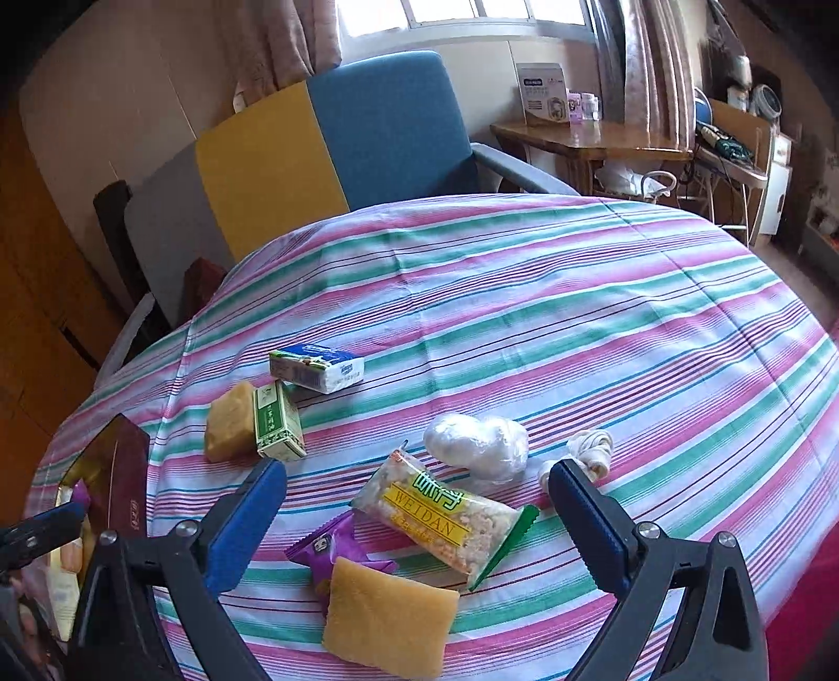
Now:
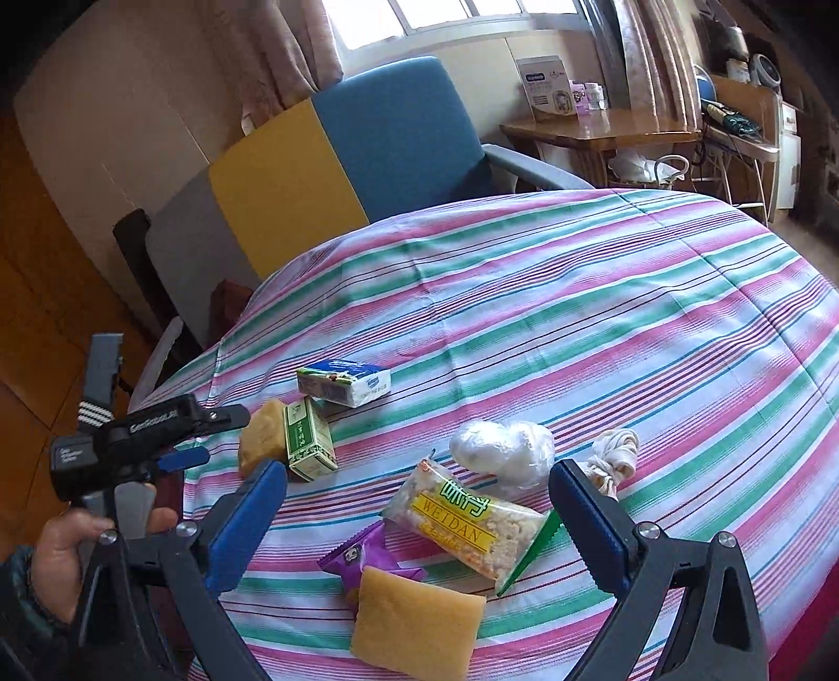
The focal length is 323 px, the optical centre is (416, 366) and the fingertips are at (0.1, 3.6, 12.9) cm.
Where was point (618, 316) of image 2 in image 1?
[596, 320]
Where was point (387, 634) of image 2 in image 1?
[360, 628]
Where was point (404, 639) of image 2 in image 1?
[377, 633]
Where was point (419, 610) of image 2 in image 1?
[392, 604]
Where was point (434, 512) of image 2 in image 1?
[406, 504]
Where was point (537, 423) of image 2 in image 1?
[512, 419]
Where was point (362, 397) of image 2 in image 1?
[334, 383]
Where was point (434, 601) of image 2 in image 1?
[407, 595]
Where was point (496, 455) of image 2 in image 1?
[472, 449]
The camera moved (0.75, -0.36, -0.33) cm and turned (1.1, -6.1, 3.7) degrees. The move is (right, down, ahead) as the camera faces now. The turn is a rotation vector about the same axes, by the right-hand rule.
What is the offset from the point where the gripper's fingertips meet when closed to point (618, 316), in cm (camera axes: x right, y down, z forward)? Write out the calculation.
In image 1: (596, 320)
Lens distortion: too large to triangulate
Estimated depth ≈ 25.2 cm
Right of the camera ≈ 18.5 cm
Down from the camera ≈ -4.6 cm
From the fingertips = (right, down, depth) - fingertips = (18.5, -4.6, 25.2) - (0.1, 3.6, 12.9) = (18.4, -8.2, 12.3) cm
Would the fingertips close on that exact spot? no
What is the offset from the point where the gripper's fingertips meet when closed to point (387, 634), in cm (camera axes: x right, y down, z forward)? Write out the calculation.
In image 1: (360, 628)
Lens distortion: too large to triangulate
Estimated depth ≈ 11.9 cm
Right of the camera ≈ -1.5 cm
Down from the camera ≈ 13.4 cm
From the fingertips = (right, down, depth) - fingertips = (-1.5, 13.4, 11.9) - (0.1, 3.6, 12.9) = (-1.6, 9.8, -1.0) cm
Would the fingertips close on that exact spot? no
